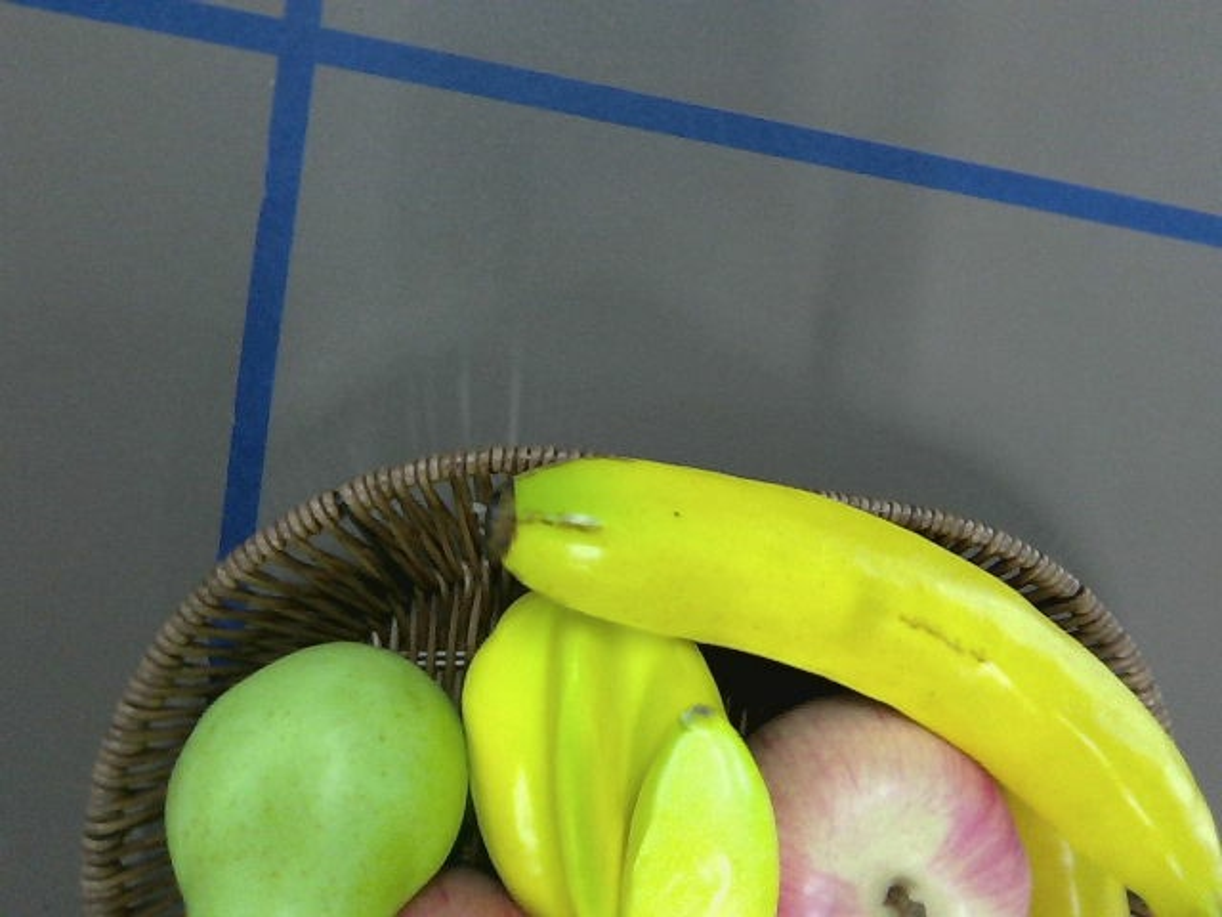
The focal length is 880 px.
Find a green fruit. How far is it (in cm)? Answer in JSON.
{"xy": [316, 801], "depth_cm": 19.4}
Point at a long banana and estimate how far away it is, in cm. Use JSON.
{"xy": [774, 572], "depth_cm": 20.3}
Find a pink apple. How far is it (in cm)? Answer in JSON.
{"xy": [892, 822], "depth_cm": 21.7}
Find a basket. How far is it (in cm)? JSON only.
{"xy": [379, 558], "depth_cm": 24.2}
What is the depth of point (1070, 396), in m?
0.29
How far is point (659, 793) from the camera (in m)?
0.20
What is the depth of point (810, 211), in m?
0.27
